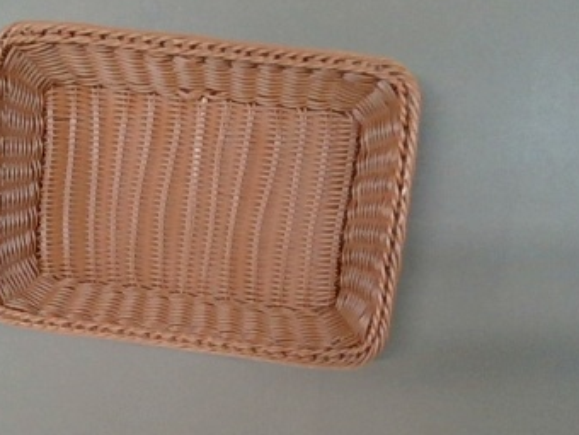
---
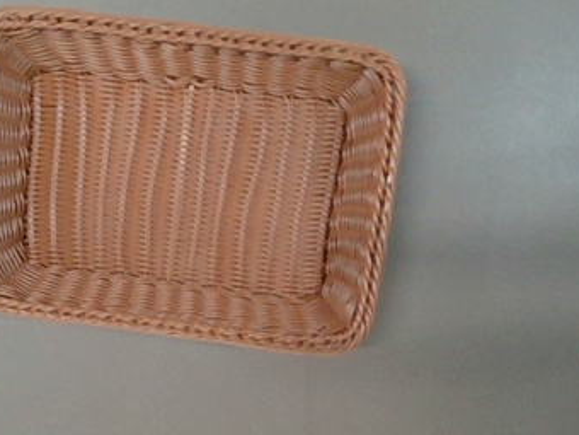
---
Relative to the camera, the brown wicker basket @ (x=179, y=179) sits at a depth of 585 mm.
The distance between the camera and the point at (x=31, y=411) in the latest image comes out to 585 mm.
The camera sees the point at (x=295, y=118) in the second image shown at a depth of 589 mm.
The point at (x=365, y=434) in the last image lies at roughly 610 mm from the camera.
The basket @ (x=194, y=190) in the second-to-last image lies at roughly 583 mm from the camera.
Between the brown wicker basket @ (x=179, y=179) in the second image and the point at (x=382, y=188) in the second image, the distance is 175 mm.
